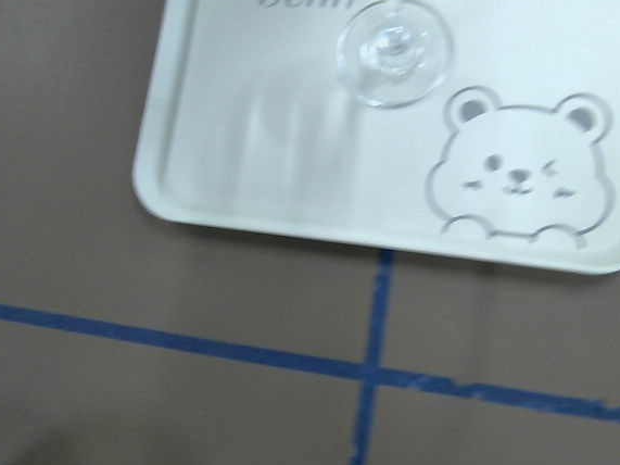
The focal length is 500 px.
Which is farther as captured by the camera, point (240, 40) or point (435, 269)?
point (240, 40)

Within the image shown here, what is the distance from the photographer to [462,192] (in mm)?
298

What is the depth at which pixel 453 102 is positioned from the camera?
0.306m

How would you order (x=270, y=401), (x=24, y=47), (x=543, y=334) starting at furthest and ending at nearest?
(x=24, y=47) > (x=270, y=401) > (x=543, y=334)

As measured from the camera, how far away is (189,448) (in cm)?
30.7

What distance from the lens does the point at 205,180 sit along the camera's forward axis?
0.325 m

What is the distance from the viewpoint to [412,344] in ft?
0.964

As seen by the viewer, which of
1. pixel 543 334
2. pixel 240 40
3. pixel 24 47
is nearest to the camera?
pixel 543 334

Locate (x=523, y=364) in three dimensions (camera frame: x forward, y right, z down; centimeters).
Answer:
(28.3, 12.2, 7.5)

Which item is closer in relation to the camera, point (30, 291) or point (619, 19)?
point (619, 19)

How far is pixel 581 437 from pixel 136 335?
26.9cm

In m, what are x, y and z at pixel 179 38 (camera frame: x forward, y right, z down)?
(0.341, -0.088, -0.131)

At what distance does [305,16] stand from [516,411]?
10.78 inches

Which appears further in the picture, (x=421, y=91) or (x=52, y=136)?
(x=52, y=136)

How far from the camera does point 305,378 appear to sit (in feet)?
0.989

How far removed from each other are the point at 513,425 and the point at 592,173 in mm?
151

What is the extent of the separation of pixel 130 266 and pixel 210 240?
0.181 ft

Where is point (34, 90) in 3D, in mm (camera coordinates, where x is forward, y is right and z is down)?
(355, -193, -99)

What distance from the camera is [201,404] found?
0.310 metres

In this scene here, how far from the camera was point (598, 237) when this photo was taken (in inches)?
11.09

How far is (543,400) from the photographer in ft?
0.917

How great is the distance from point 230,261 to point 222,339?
0.160 ft

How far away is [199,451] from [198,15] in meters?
0.281
